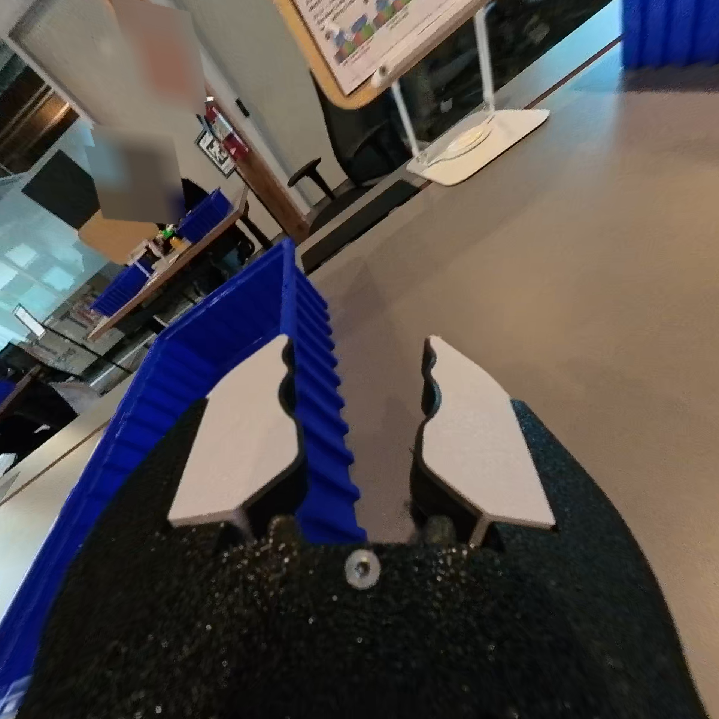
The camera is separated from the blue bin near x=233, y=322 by 48.2 centimeters.
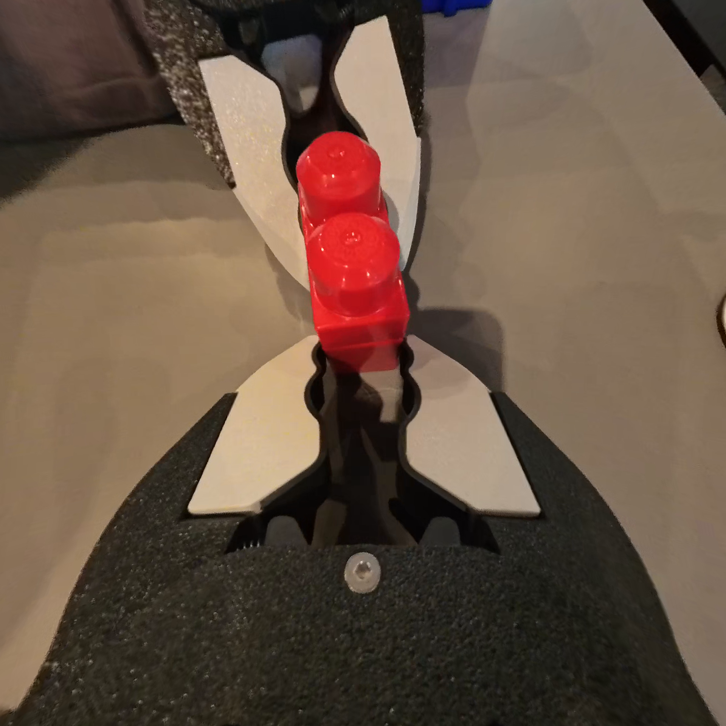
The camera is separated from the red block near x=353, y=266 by 8.1 centimeters.
